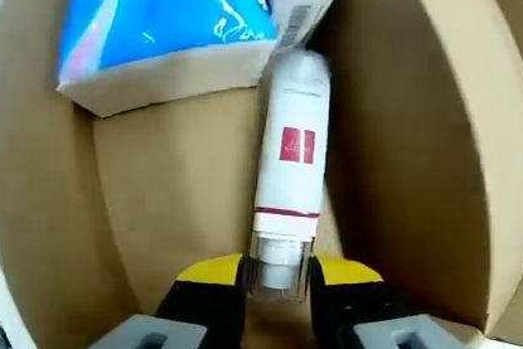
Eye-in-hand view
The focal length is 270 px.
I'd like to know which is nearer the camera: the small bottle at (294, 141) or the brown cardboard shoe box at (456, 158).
the brown cardboard shoe box
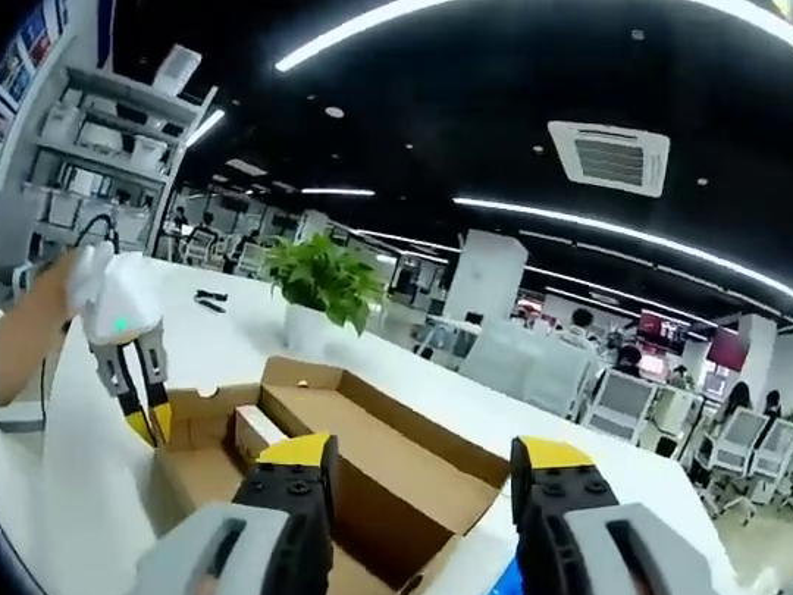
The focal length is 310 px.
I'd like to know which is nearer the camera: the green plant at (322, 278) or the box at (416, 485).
the box
